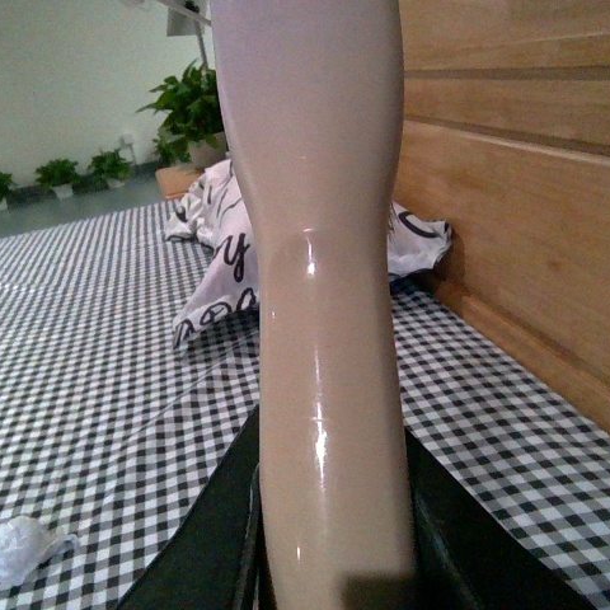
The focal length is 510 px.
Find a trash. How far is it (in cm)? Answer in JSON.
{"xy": [14, 550], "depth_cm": 43.4}
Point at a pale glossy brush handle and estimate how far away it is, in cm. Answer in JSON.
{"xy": [315, 254], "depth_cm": 8.8}
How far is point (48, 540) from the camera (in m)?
0.454
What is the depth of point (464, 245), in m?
0.662
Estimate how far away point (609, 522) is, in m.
0.390
